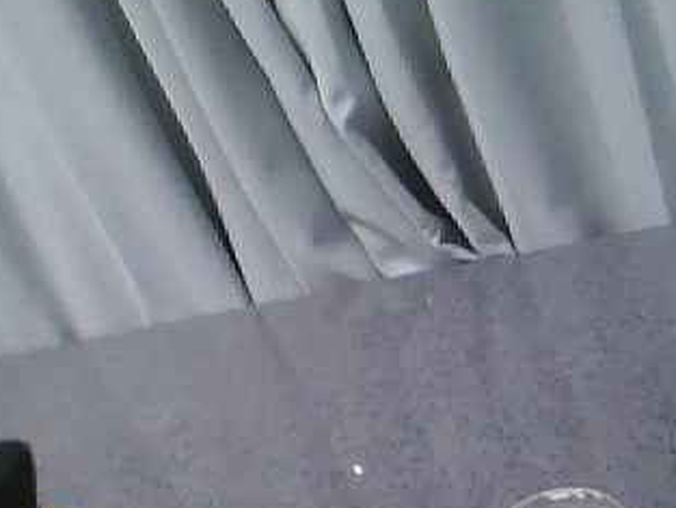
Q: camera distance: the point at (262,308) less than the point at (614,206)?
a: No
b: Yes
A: a
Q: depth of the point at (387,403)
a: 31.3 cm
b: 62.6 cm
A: b
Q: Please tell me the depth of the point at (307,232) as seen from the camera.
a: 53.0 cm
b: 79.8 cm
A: b
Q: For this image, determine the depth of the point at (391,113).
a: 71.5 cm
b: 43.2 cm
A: a
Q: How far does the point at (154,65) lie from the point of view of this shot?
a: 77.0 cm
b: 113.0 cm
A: a
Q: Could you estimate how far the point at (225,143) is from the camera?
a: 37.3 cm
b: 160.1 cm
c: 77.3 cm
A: c
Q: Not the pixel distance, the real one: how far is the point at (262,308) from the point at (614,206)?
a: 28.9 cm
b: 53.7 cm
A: a
